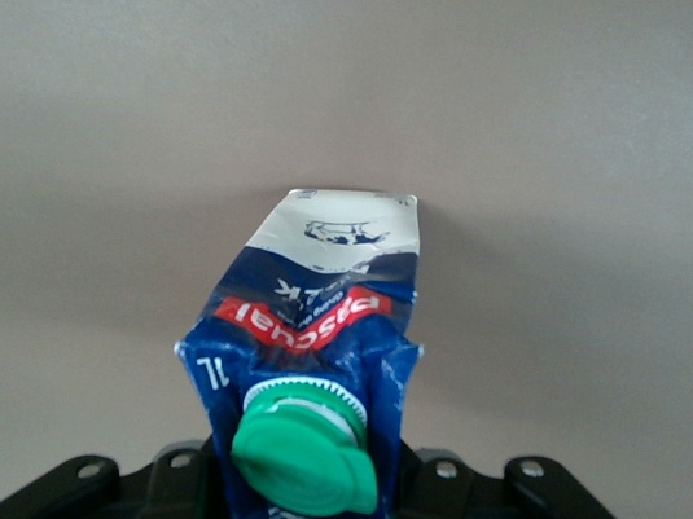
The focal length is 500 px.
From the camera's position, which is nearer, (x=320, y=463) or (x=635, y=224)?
(x=320, y=463)

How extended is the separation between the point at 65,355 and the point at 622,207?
37.9 cm

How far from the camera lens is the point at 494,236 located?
0.315m

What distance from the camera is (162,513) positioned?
9.5 centimetres

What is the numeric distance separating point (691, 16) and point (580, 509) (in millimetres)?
301

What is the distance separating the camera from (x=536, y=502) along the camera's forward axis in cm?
9.8

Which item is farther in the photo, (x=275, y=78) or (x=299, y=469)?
(x=275, y=78)

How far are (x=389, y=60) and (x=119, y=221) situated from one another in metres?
0.195

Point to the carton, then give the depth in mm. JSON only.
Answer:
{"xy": [316, 342], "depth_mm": 145}

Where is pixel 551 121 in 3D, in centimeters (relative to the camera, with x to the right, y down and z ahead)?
(12.2, -8.2, 29.4)

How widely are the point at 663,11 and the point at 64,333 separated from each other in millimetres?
423

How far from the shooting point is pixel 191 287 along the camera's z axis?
329mm

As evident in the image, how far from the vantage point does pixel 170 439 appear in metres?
0.362

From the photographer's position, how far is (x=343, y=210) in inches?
11.00

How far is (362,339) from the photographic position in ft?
0.446

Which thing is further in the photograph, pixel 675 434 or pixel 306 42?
pixel 675 434

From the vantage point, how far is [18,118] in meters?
0.300

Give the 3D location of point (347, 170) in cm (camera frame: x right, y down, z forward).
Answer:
(0.1, -5.5, 30.5)
